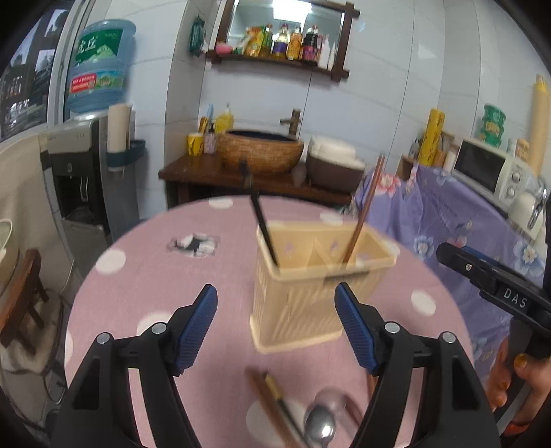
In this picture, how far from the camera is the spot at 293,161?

33.5 inches

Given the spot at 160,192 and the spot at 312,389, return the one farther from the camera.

the spot at 160,192

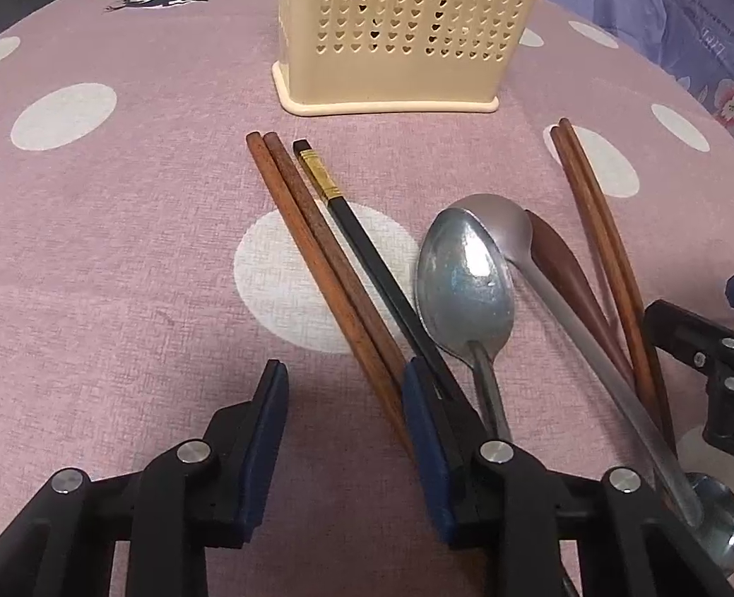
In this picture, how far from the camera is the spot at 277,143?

7.2 inches

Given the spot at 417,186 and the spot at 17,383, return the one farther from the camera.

the spot at 417,186

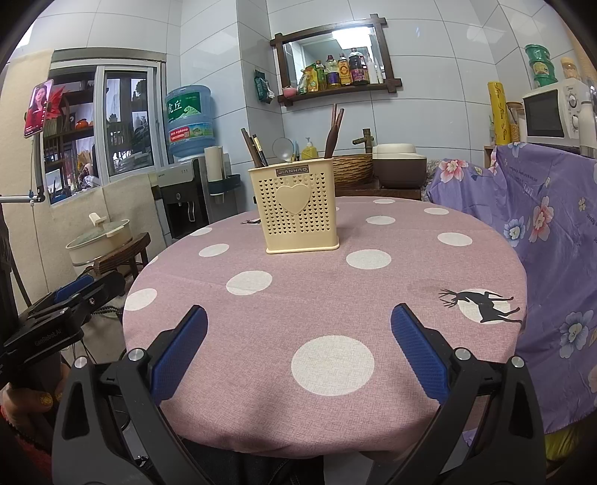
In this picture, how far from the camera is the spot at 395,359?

6.5 inches

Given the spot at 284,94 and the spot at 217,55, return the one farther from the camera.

the spot at 284,94

